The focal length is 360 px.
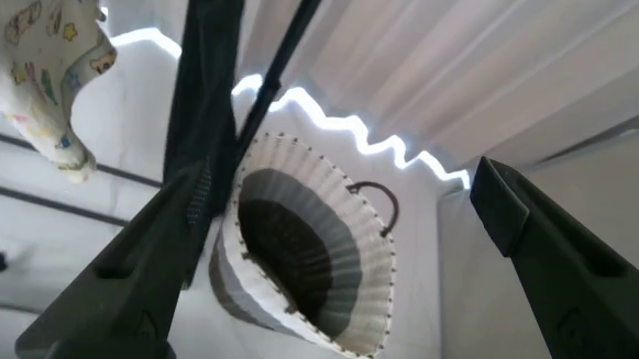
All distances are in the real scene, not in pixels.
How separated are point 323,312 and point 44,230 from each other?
0.797 metres

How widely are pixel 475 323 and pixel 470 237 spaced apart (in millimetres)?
320

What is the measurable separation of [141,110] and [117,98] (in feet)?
0.263

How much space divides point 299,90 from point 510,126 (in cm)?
79.1

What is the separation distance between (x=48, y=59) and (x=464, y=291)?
4.575 ft

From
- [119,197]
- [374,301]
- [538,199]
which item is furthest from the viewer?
[119,197]

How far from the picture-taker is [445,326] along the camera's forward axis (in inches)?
53.44

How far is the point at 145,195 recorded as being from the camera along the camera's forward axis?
3.542ft

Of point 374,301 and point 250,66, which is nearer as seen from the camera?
point 374,301

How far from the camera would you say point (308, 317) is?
104.9 centimetres

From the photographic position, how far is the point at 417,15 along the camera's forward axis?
1.006 m

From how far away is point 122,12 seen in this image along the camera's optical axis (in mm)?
1112

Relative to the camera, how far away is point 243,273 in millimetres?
740

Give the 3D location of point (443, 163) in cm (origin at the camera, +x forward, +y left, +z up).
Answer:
(158.0, -54.8, 7.4)

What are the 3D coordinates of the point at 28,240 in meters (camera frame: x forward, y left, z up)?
(0.921, 0.771, -0.163)

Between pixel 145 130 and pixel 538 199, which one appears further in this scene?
pixel 145 130

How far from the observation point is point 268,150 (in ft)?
2.860

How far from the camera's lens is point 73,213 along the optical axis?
3.229 feet

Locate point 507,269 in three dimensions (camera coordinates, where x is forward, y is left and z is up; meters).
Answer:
(1.234, -0.651, -0.312)

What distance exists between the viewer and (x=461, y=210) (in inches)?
58.69

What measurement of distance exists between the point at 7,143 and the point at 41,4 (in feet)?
2.818

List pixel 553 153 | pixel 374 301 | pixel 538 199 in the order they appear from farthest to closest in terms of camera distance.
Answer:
pixel 553 153, pixel 374 301, pixel 538 199

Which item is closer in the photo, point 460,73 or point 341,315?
point 341,315
